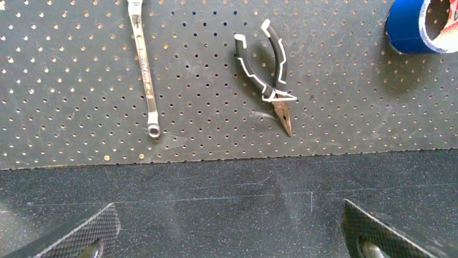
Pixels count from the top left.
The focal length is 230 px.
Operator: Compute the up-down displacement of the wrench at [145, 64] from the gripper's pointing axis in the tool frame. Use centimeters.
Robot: 1.6 centimeters up
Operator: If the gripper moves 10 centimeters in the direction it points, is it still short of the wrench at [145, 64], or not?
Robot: Yep
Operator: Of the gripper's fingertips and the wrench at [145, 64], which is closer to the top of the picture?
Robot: The wrench at [145, 64]
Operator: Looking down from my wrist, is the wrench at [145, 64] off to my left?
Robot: Yep
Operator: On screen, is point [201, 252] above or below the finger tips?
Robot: Below
